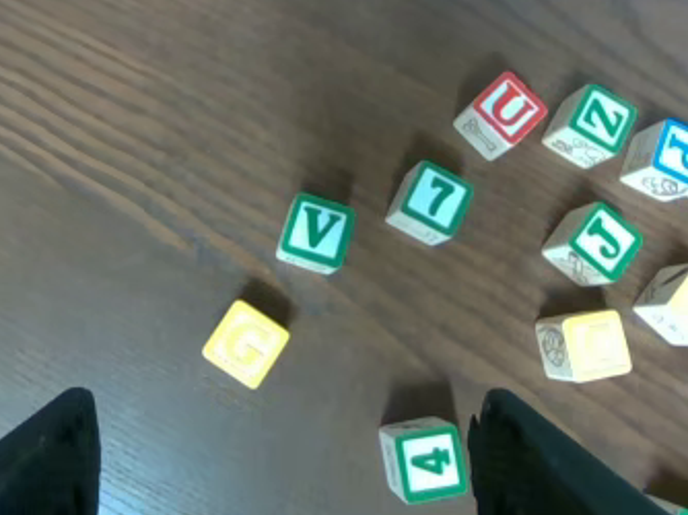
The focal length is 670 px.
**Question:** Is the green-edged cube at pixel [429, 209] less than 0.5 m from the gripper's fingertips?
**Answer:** Yes.

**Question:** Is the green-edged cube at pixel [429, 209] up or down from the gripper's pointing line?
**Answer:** Down.

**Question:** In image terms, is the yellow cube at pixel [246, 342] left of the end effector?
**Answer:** Yes.

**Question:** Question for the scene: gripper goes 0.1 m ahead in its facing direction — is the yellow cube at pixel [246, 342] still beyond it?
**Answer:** Yes.

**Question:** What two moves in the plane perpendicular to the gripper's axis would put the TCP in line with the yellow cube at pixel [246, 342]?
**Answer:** Left: 0.015 m, then down: 0.123 m.

